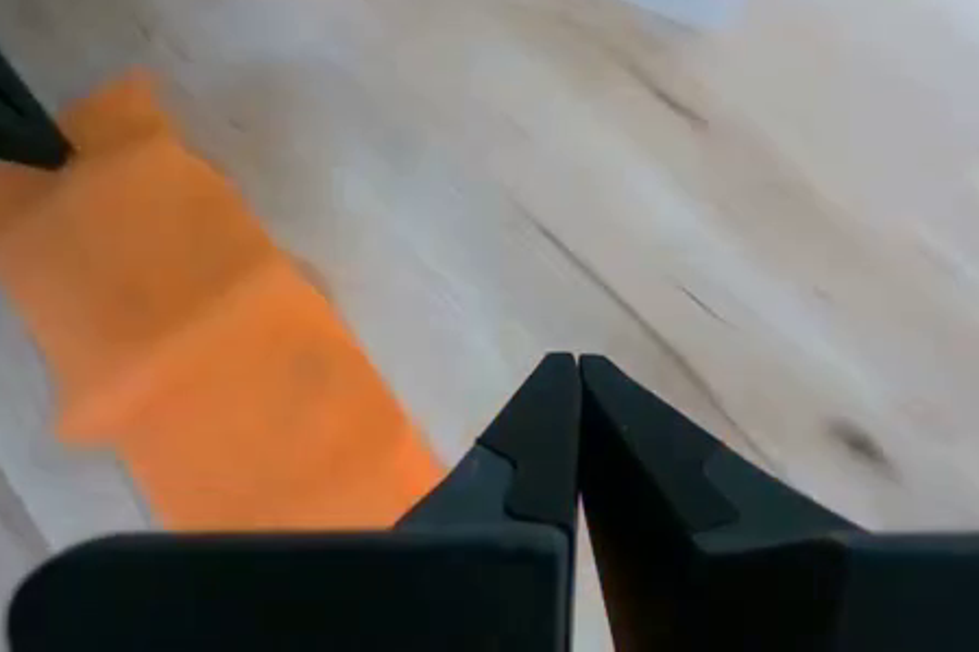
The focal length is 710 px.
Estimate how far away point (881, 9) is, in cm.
24.9
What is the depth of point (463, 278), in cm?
25.8
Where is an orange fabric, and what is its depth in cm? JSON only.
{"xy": [216, 378], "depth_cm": 26.6}
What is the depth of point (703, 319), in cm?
24.2
